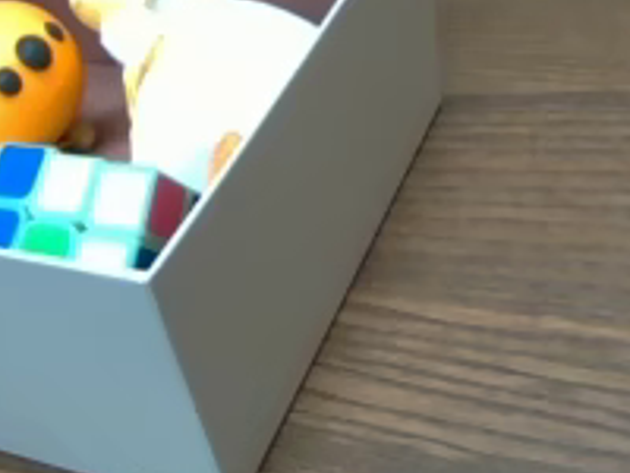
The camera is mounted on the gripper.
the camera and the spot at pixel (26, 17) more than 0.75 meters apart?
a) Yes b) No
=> b)
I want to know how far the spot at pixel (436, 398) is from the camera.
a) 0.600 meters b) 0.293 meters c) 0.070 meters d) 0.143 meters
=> b)
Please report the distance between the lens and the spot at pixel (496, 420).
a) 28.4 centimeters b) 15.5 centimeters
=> a)
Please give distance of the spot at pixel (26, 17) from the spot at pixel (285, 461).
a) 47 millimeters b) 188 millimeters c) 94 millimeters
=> b)
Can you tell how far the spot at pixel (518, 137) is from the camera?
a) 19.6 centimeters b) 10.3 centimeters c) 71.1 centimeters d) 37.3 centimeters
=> d)
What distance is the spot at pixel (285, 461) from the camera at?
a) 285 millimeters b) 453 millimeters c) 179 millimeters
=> a)
